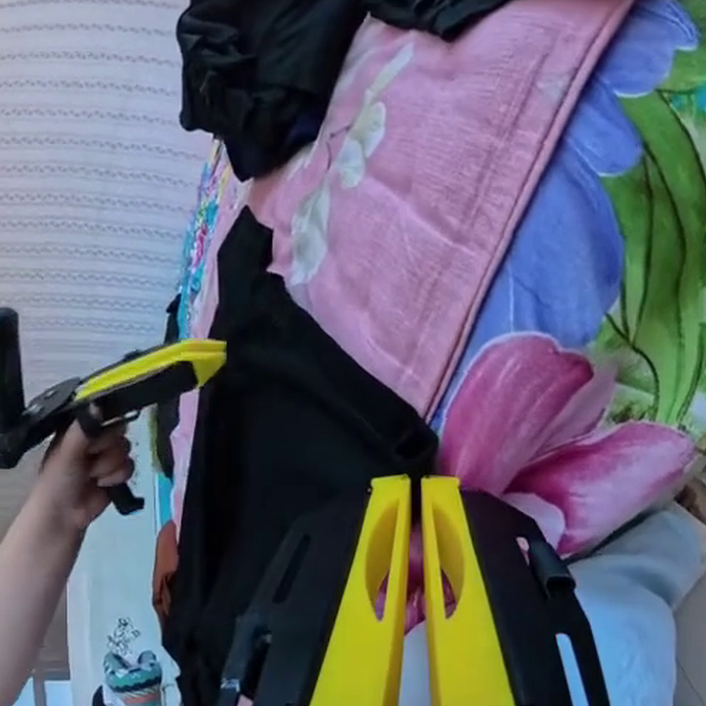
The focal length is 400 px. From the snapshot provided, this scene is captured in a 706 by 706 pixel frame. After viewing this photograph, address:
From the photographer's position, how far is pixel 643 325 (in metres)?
0.113

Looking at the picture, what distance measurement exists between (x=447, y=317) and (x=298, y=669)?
12.4 centimetres

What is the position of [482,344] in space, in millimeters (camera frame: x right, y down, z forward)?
(44, -4, 136)

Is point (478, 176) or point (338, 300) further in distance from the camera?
point (338, 300)

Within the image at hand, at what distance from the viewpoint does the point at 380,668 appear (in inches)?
2.08

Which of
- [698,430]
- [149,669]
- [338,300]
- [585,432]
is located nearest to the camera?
[698,430]

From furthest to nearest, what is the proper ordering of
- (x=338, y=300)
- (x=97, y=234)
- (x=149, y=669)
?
(x=97, y=234)
(x=149, y=669)
(x=338, y=300)

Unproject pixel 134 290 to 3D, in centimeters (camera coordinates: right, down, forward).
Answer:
(-106.8, -36.2, 189.6)

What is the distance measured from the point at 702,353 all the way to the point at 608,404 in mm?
41

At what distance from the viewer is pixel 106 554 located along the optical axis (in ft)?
4.741

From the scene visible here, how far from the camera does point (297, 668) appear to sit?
5.4cm

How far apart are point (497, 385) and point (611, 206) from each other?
69 mm

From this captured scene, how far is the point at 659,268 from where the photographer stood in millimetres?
104

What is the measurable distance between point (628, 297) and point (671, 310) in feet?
0.076

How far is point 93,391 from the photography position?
25.8cm

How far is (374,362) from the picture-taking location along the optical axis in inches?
7.15

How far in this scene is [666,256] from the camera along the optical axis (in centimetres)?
10.2

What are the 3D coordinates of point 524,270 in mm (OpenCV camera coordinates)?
(53, -29, 123)

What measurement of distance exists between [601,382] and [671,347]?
2.9cm

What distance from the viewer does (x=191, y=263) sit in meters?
1.289

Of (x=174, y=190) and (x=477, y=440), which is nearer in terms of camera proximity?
(x=477, y=440)

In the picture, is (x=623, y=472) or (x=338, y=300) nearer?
(x=623, y=472)

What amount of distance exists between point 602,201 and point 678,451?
0.292ft
